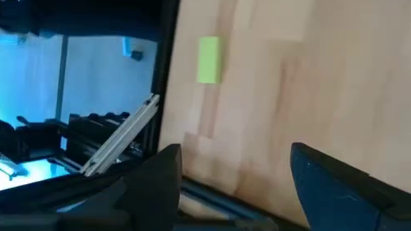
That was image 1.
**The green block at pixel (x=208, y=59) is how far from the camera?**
~14.4 inches.

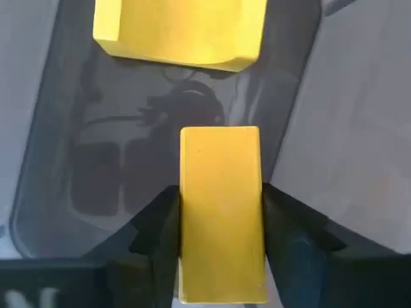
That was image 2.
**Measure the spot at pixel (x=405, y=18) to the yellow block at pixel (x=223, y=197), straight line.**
~5.4 inches.

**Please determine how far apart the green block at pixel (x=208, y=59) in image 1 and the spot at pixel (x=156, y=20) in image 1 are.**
~17.9 inches.

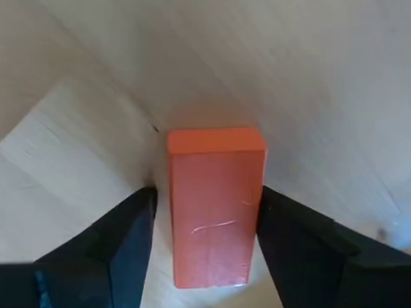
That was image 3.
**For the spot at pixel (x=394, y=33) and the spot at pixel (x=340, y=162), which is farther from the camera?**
The spot at pixel (x=340, y=162).

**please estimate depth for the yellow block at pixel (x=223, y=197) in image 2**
~3.7 inches.

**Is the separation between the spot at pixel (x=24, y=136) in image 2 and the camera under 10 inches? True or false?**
True.

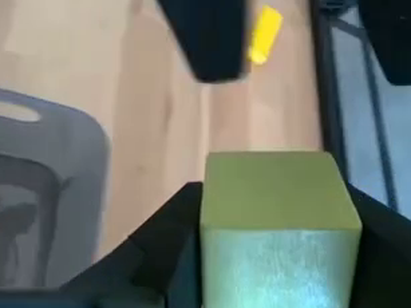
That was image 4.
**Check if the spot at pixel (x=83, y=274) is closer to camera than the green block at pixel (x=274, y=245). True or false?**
True.

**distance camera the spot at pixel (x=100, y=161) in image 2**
~5.3 inches.

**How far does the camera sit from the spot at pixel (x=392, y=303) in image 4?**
~2.8 inches.

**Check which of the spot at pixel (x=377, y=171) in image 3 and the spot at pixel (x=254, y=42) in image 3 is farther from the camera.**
The spot at pixel (x=377, y=171) in image 3.

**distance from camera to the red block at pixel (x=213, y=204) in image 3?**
~3.5 inches.

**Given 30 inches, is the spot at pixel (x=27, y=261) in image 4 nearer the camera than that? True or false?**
True.

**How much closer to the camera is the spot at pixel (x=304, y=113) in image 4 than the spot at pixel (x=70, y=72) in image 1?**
43.8 inches.

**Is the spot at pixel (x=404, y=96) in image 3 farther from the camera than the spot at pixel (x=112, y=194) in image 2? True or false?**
False.

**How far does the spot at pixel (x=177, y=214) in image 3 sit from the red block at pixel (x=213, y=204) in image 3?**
~0.5 inches.

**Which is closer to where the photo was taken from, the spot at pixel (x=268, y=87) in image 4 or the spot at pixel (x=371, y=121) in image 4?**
The spot at pixel (x=268, y=87) in image 4.

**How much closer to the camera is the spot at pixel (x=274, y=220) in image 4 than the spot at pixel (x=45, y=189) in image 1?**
8.6 inches.

